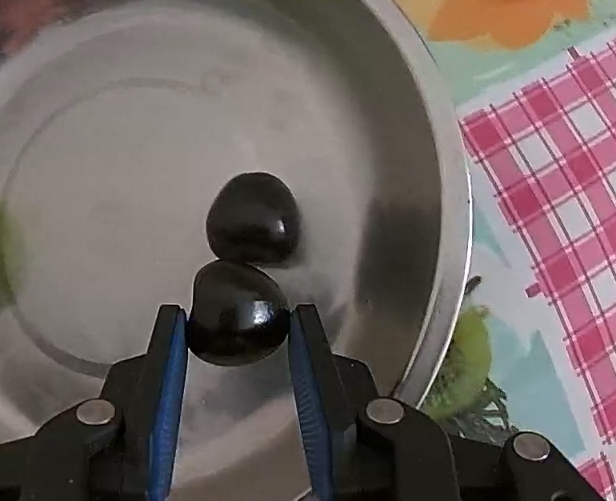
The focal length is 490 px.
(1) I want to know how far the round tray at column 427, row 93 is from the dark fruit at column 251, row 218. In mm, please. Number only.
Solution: 60
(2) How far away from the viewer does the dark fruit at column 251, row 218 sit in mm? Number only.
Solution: 138
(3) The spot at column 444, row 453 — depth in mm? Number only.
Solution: 73
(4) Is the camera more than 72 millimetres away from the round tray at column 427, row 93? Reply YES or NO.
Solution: YES
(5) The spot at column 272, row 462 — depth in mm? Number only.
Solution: 142
